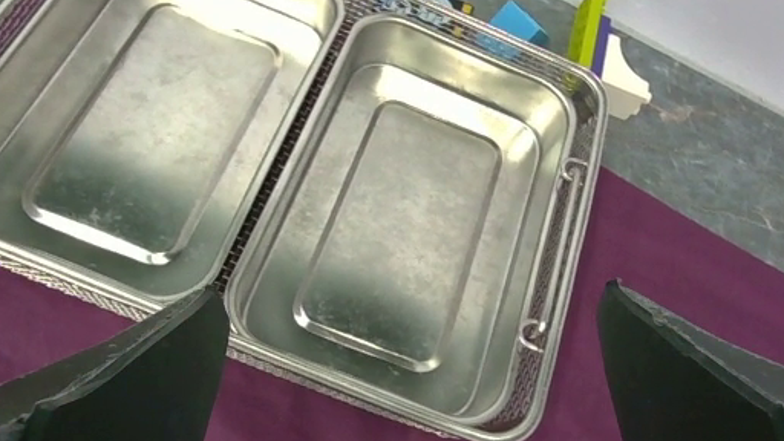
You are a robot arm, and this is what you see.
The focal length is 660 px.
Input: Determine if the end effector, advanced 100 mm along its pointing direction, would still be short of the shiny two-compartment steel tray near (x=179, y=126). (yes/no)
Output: yes
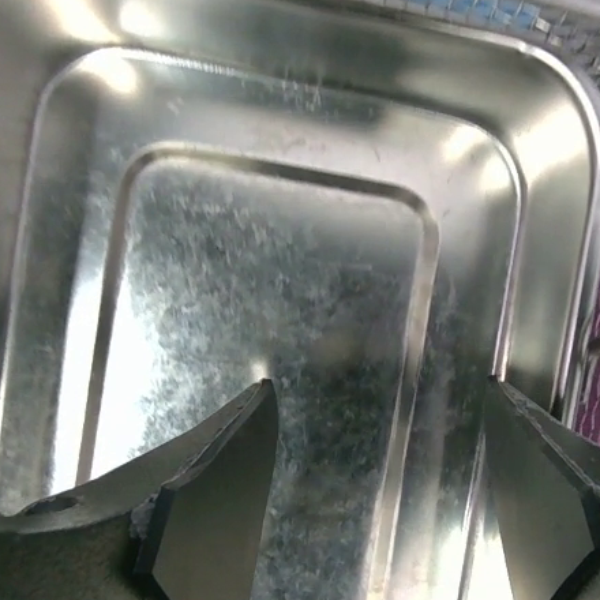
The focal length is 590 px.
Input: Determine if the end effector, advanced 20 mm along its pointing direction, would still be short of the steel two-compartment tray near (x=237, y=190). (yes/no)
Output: yes
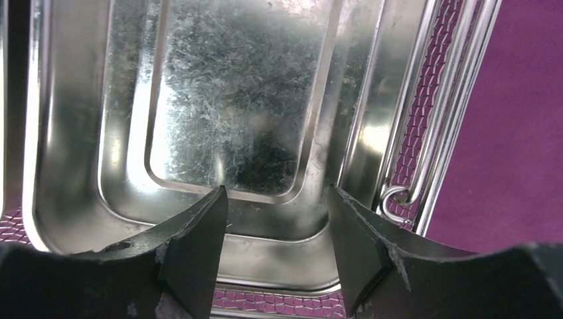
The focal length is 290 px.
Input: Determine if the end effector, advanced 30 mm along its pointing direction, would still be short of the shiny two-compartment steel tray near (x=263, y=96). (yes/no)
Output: yes
